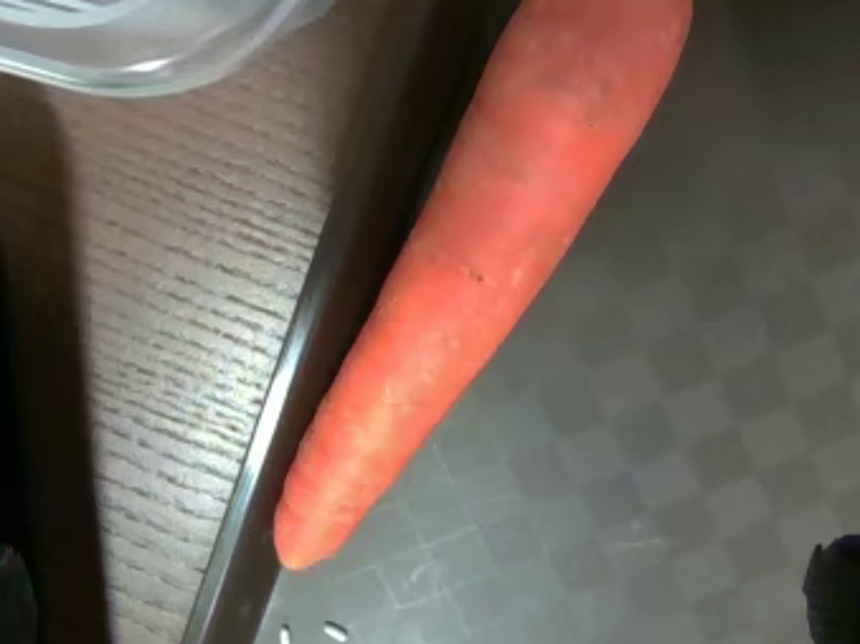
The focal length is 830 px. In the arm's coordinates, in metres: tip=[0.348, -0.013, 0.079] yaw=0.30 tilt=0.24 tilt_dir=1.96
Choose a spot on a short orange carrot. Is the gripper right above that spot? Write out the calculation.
Short orange carrot: at (587, 51)
Spot straight below the gripper: (425, 398)
Offset right in the picture ~ 0.026 m
Offset up in the picture ~ 0.063 m
Picture right, in the arm's axes = (cos(yaw), sin(yaw)) = (cos(0.30), sin(0.30)) = (0.955, 0.296)
Picture up, in the arm's axes = (-sin(yaw), cos(yaw)) = (-0.296, 0.955)
Move = offset right * picture right + offset up * picture up = 0.026 * (0.955, 0.296) + 0.063 * (-0.296, 0.955) = (0.006, 0.068) m
Goal = tip + move = (0.348, -0.013) + (0.006, 0.068) = (0.354, 0.055) m
Distance to move = sqrt(0.006**2 + 0.068**2) = 0.068 m
Lined up (within 0.02 m)? 0.068 >= 0.02, so no
